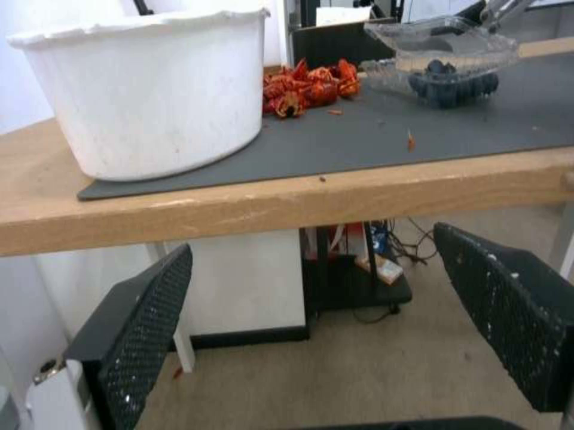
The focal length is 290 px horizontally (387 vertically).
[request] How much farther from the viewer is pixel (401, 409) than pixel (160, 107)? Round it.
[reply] About 27 inches.
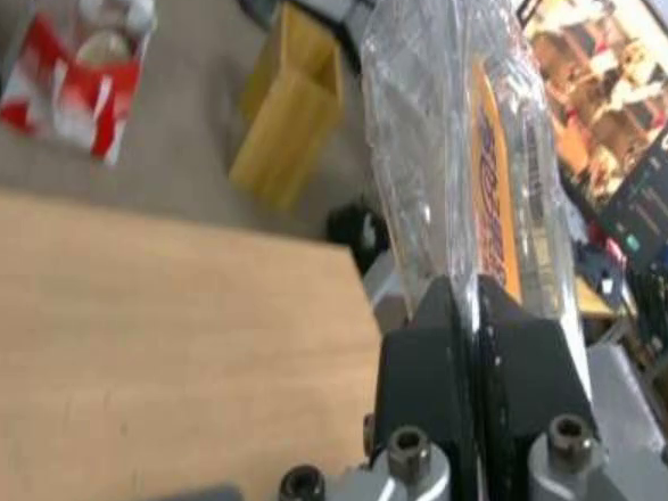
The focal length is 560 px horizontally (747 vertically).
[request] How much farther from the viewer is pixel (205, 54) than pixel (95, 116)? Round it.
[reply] About 29 inches.
